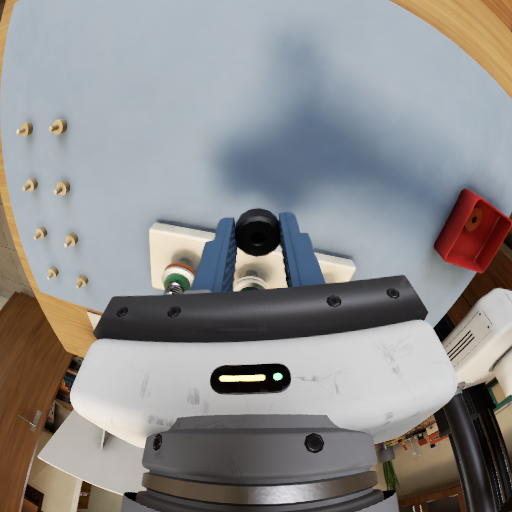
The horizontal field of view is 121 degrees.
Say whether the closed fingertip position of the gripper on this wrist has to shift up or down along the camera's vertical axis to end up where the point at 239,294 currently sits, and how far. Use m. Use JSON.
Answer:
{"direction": "down", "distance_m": 0.032}

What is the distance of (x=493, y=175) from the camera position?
0.188 metres

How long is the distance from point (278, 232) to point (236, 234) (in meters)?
0.026

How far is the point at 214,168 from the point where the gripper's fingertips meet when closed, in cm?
8.4

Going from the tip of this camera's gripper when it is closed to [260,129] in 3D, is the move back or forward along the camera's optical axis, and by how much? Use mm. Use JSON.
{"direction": "forward", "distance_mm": 24}

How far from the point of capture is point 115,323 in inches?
2.77

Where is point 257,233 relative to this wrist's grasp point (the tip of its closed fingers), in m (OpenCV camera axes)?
(0.000, 0.004, 0.003)

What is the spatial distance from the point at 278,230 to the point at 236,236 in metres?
0.026

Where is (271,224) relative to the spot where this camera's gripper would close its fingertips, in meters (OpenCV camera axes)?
(0.008, 0.000, -0.017)

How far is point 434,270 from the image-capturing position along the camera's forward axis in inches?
10.78

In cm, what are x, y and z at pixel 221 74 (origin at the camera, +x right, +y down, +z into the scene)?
(-2.8, -14.9, 15.8)

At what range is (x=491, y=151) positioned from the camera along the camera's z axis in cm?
17.2

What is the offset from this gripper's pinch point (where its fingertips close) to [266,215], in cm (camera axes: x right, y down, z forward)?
(0.5, -0.6, -1.5)

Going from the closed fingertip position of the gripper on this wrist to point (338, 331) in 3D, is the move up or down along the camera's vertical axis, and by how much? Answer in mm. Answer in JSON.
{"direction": "down", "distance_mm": 40}

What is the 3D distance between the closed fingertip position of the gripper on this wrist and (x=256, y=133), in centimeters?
8.9

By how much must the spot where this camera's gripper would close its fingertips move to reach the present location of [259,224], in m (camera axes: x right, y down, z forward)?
(0.001, 0.000, -0.017)

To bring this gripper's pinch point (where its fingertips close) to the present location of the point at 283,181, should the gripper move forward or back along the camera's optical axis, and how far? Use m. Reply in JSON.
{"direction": "forward", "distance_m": 0.051}

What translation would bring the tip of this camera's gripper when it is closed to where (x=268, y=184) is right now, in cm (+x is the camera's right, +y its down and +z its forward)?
(1.0, -4.7, 5.3)

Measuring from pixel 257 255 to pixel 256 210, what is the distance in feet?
0.096

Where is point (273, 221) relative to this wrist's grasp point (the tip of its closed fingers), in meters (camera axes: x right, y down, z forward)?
(0.009, -0.002, -0.016)
